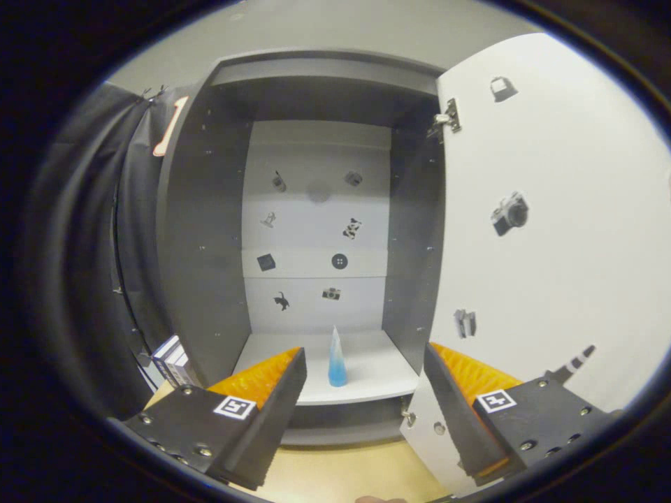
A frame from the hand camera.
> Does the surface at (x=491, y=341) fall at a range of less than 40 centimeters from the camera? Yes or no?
Yes.
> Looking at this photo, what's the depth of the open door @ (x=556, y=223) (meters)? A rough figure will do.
~0.12 meters.
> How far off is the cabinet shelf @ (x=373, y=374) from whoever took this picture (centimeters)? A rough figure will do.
~38 centimeters.
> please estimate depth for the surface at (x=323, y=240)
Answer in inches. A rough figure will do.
~22 inches.
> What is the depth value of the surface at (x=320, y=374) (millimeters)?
~383 millimeters.
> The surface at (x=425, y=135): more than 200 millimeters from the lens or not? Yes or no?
Yes.
